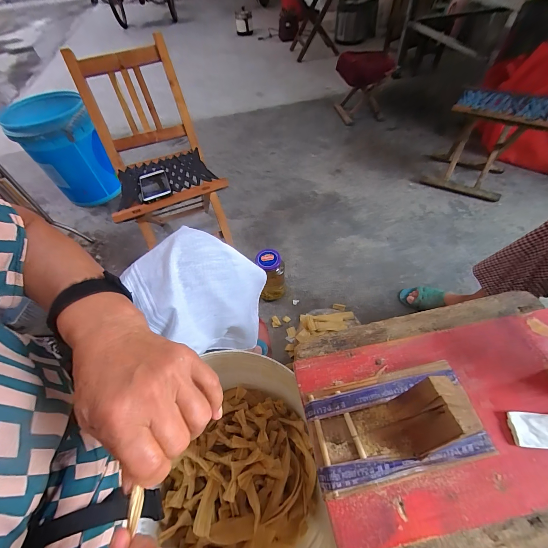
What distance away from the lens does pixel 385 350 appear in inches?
12.48

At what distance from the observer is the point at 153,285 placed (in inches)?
15.65

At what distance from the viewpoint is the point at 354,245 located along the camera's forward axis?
1008mm

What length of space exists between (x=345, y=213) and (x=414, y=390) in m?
0.97

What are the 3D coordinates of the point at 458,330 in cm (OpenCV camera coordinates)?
(22.7, 6.9, 32.7)

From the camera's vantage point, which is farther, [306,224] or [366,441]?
[306,224]

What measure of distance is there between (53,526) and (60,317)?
0.19 m

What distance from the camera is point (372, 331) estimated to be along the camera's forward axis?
345 millimetres

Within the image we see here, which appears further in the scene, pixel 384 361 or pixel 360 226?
pixel 360 226

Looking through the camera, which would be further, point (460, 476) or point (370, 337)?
point (370, 337)

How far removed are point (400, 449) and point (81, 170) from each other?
1.33 meters

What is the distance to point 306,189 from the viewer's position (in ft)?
4.01

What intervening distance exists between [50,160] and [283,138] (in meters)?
1.04

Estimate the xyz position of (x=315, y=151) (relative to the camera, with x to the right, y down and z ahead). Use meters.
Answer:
(0.222, -0.645, 1.404)

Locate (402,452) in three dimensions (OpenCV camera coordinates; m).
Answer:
(0.118, 0.163, 0.244)

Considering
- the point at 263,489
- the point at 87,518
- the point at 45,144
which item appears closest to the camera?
the point at 87,518

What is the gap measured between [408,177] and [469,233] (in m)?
0.38

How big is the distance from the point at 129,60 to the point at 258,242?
2.099 ft

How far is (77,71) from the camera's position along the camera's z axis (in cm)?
70.5

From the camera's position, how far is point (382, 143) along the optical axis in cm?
137.2

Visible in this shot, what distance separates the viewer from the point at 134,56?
68.5 centimetres

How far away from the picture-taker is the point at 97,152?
1044mm

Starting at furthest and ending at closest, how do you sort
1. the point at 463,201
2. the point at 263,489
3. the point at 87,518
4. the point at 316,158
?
the point at 316,158
the point at 463,201
the point at 263,489
the point at 87,518
